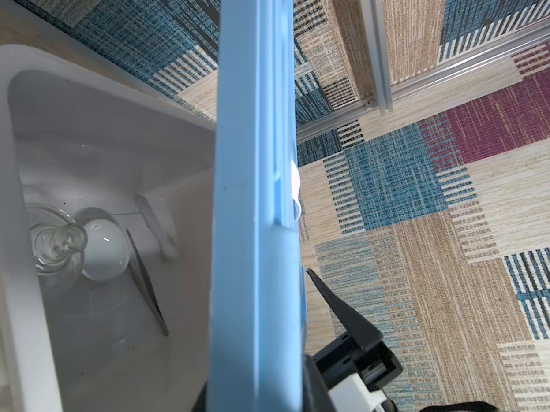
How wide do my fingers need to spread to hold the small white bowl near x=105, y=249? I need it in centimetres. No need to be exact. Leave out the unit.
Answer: 6
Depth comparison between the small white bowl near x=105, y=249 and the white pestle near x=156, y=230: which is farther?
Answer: white pestle
